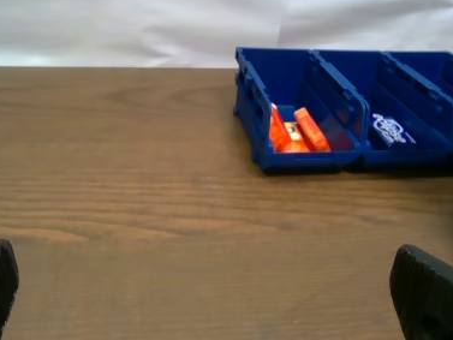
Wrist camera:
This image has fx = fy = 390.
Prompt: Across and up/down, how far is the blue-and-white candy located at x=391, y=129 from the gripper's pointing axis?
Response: Right by 20.0 cm; down by 12.8 cm.

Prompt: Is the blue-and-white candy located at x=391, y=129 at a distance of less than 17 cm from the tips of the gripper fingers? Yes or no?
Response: No.

